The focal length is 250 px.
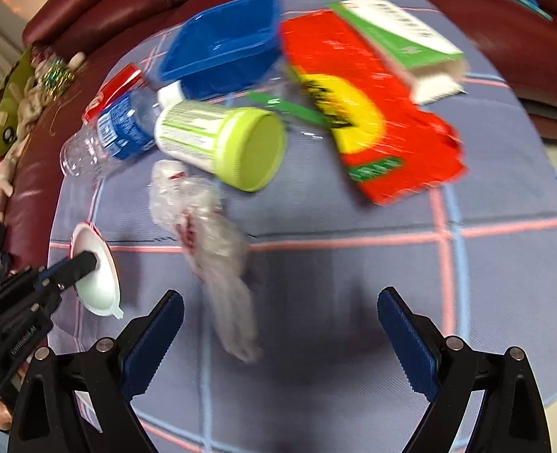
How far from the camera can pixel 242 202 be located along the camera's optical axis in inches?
7.28

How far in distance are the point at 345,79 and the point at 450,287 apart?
0.539ft

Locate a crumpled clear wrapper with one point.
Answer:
[212, 245]

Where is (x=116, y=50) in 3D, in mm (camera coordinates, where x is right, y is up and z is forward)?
(-510, 546, 528)

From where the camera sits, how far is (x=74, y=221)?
0.795ft

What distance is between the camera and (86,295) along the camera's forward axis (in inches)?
6.21

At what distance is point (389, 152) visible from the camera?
14.6 centimetres

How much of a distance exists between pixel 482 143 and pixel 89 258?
326 millimetres

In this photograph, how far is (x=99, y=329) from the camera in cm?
18.7

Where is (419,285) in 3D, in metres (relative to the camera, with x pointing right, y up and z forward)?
(0.087, -0.037, 0.137)

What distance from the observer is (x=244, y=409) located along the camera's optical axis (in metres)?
0.139

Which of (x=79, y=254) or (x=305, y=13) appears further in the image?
(x=305, y=13)

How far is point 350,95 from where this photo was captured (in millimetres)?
161

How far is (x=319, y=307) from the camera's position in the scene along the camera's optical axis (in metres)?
0.150

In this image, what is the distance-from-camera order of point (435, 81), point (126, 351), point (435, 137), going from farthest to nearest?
1. point (435, 81)
2. point (435, 137)
3. point (126, 351)

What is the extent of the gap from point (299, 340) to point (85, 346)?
0.226 m

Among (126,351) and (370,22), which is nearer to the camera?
(126,351)

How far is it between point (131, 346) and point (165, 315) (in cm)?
2.4
